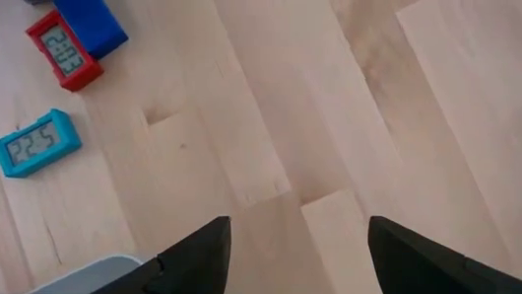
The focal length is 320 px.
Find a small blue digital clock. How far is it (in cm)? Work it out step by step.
Position in the image: (27, 149)
Opposite edges: (0, 163), (72, 125)
Size in the image = √((72 − 0)² + (163 − 125)²) = 81 px
True size ≈ 6.5 cm
Depth = focal length × true size / size in the image = 320 × 6.5 / 81 = 25.7 cm
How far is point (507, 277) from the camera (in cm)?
6.5
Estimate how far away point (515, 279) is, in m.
0.064
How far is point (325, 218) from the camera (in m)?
0.266
